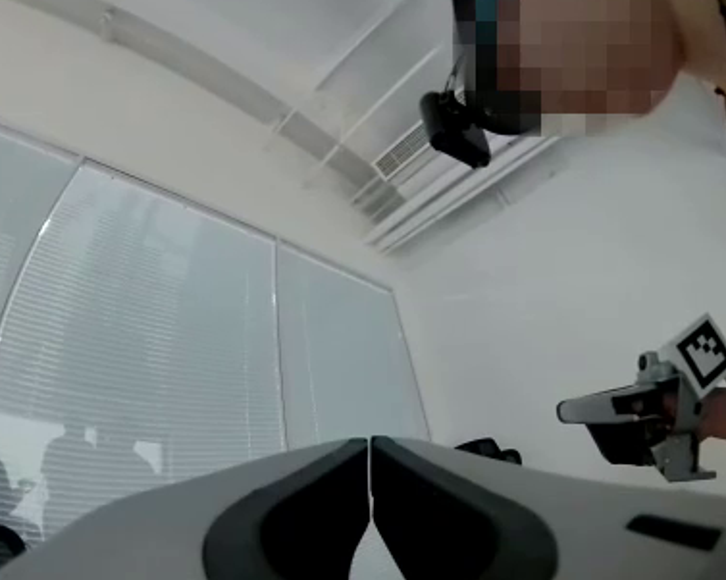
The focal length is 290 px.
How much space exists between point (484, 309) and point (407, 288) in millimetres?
741

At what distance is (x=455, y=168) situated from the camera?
2.065 metres

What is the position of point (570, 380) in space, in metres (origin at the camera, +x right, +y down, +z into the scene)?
(1.293, 0.552, 1.517)

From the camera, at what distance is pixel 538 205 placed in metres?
2.039

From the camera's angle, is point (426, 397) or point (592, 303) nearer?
point (592, 303)

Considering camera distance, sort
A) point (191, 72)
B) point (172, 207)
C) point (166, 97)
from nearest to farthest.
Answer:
point (172, 207) < point (166, 97) < point (191, 72)

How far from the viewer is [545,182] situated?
204.8cm

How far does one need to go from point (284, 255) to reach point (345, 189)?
1.296 m

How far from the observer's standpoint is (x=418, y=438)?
1.755 metres

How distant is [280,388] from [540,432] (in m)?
1.580

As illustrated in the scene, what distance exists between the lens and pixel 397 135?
2.366m

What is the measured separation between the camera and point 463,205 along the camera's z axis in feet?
8.313

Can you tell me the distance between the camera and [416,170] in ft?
7.090

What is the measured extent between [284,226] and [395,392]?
1296mm

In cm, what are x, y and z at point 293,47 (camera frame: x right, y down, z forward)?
(-47.6, -166.7, 165.1)

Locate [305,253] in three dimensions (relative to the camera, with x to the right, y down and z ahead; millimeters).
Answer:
(-370, -237, 1839)

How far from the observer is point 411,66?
1874 millimetres

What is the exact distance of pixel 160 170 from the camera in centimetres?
127.5

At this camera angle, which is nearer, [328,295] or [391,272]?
[328,295]

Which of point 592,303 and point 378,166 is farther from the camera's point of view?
point 378,166

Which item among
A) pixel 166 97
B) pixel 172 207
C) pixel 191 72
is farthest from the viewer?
pixel 191 72

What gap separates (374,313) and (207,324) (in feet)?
3.977

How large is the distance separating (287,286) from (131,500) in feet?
5.154
